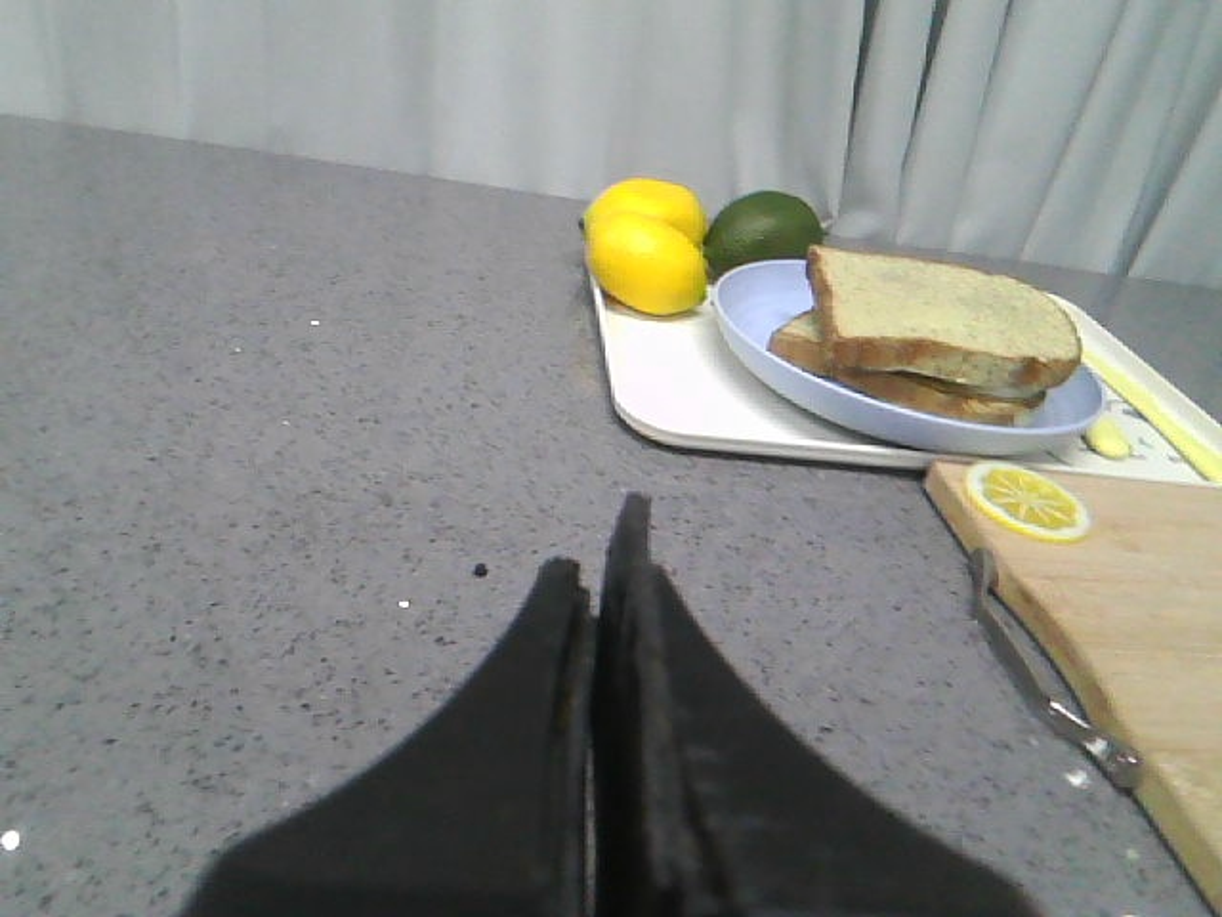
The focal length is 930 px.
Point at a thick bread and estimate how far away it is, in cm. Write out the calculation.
Position in the image: (951, 323)
Edges: (820, 310), (1079, 344)
Size in the image = sqrt((1079 - 820)**2 + (344 - 310)**2) = 261 px
True size ~ 14.0 cm
Distance from the camera = focal length * true size / size in the image = 930 * 14.0 / 261 = 49.9 cm
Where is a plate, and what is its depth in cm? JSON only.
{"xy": [757, 297], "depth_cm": 61.4}
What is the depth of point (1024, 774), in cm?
32.4
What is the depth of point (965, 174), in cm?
80.1
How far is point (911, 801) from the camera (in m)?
0.306
